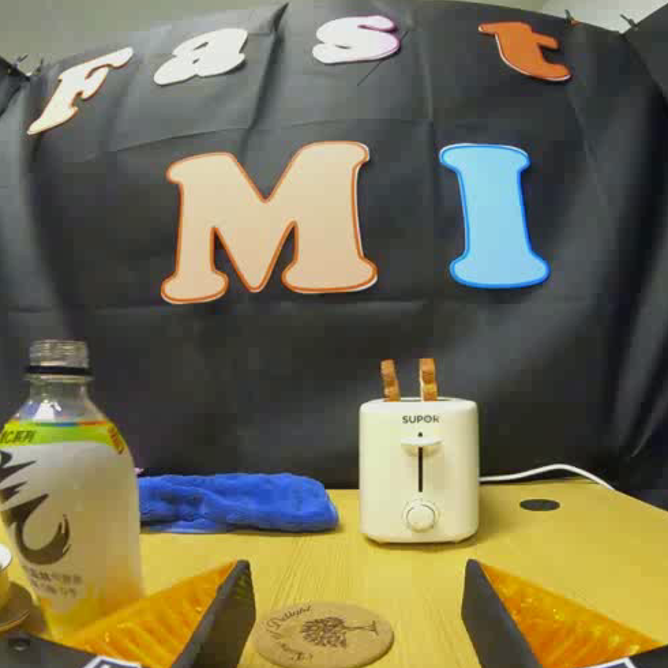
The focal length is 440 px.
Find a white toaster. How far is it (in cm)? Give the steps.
Position in the image: (413, 432)
Endpoints: (359, 471), (479, 471)
Span in the image = 479 - 359 = 120 px
True span ~ 14.8 cm
Distance = focal length * true span / span in the image = 440 * 14.8 / 120 = 54.3 cm
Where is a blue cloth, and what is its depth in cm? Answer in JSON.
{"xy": [188, 503], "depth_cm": 56.9}
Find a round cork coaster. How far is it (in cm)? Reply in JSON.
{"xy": [322, 637], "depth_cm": 29.2}
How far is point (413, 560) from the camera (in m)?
0.469
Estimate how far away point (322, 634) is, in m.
0.296
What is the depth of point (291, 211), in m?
0.867
